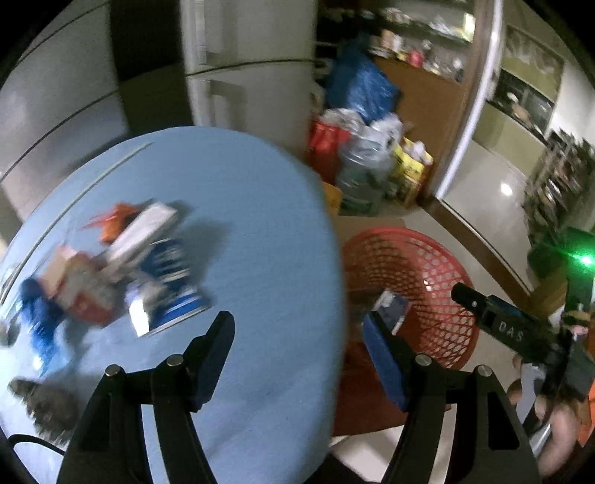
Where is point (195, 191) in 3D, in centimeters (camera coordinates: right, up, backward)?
(-15.0, 9.5, -30.4)

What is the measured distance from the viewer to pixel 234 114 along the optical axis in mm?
706

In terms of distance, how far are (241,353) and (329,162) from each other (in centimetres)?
101.0

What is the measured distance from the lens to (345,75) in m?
0.963

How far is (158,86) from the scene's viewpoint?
764 mm

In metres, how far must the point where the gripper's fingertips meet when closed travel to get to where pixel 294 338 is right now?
0.068

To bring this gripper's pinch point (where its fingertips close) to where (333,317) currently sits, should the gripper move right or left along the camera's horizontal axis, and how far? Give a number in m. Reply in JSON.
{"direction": "right", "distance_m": 0.033}

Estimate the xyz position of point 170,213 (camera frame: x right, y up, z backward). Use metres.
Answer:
(-0.159, 0.052, -0.254)

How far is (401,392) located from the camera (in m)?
0.062

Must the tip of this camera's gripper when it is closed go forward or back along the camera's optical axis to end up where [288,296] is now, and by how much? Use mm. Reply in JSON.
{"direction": "forward", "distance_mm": 81}

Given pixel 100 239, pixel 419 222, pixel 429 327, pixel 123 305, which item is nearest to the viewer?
pixel 123 305

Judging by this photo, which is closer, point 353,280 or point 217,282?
point 217,282

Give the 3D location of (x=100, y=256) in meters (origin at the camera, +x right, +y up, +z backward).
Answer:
(-0.266, -0.001, -0.226)

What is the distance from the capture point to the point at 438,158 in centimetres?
97.4

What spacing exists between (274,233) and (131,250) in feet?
0.572

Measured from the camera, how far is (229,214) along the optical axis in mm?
274

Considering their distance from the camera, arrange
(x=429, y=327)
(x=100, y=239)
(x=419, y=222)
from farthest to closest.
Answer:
(x=419, y=222) → (x=429, y=327) → (x=100, y=239)

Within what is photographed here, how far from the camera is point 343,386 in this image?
0.311 m

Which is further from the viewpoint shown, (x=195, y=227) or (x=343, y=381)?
(x=343, y=381)

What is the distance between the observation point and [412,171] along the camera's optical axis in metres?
0.998

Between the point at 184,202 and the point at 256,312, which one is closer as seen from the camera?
the point at 256,312

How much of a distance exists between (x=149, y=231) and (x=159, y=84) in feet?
3.691

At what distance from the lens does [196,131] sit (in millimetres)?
449

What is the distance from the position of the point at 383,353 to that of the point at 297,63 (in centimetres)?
98.7

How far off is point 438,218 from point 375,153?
64.6 centimetres

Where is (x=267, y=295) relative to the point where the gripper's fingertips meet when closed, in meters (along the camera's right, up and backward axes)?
(-0.027, -0.003, -0.080)

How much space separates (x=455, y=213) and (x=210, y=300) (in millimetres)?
1580
